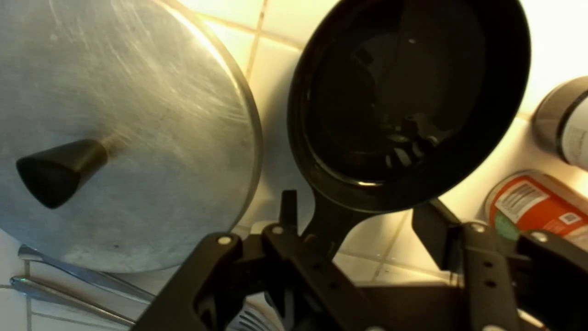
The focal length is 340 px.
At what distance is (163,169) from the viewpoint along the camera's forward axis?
0.163 metres

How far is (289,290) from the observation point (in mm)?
101

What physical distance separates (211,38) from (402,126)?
0.096m

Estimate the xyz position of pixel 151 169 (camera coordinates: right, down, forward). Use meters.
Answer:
(-0.070, 0.001, 0.163)

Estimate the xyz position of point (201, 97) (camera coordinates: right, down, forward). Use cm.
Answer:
(-4.2, -3.2, 15.0)

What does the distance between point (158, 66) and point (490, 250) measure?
142 millimetres

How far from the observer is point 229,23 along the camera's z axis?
16.0 cm

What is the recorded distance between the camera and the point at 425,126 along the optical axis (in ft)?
0.522

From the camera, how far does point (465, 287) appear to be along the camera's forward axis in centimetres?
8.6

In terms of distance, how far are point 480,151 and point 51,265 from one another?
0.258m

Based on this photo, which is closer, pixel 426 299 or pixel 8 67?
pixel 426 299

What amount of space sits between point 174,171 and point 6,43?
0.084 m

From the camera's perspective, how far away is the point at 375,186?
0.525ft

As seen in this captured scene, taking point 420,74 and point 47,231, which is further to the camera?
point 47,231

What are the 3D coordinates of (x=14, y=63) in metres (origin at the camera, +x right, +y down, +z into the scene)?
(-0.118, -0.044, 0.141)

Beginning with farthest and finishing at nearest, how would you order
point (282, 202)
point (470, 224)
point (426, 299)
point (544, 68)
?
point (544, 68) > point (282, 202) > point (470, 224) > point (426, 299)

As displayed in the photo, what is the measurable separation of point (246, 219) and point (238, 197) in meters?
0.037

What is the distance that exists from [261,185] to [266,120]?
4.0 centimetres

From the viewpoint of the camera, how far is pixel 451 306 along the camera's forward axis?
0.088 m

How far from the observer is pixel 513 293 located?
8.4 cm

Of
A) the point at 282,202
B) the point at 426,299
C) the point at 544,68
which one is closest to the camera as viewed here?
the point at 426,299

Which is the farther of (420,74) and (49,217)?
(49,217)

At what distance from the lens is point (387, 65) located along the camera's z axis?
15.3 centimetres
